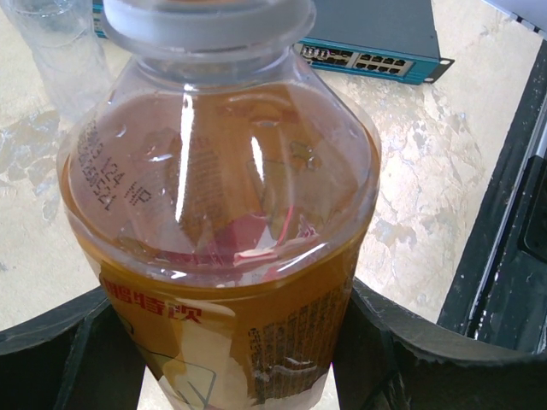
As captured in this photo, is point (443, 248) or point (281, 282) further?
point (443, 248)

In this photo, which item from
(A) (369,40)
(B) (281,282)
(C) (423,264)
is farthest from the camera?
(A) (369,40)

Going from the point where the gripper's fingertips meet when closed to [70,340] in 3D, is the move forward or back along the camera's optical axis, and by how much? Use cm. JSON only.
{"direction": "back", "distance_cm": 7.3}

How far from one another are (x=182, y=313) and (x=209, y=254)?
0.040ft

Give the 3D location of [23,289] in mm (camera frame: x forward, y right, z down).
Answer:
(305, -215, 72)

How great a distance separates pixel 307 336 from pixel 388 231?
0.329m

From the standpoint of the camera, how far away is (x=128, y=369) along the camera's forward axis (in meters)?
0.108

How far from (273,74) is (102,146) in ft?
0.112

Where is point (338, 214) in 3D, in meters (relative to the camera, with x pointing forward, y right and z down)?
(0.068, 0.012, 0.002)

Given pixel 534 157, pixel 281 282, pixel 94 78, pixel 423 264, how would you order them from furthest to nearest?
pixel 534 157 → pixel 423 264 → pixel 94 78 → pixel 281 282

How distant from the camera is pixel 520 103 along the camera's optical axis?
0.491m

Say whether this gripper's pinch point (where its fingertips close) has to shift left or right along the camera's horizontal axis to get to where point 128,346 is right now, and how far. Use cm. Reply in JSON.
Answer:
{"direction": "left", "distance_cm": 3.0}

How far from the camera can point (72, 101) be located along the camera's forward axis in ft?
1.049

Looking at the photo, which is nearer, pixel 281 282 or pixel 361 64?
pixel 281 282

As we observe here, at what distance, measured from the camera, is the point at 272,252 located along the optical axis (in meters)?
0.062

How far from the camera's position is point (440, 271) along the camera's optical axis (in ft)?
1.279

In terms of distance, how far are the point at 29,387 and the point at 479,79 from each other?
0.567m

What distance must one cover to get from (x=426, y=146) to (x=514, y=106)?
0.156m

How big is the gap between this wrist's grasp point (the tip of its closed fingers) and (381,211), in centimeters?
28.2

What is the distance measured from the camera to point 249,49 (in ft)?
0.200

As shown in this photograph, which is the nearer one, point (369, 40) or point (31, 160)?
point (31, 160)

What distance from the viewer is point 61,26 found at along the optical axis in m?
0.242

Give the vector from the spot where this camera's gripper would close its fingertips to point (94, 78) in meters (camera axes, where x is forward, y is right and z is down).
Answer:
(0.160, -0.140, -0.133)

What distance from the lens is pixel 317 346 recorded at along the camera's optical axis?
0.096 metres

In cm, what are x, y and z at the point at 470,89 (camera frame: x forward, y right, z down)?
(48.2, 25.3, -14.9)

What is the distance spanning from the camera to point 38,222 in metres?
0.325
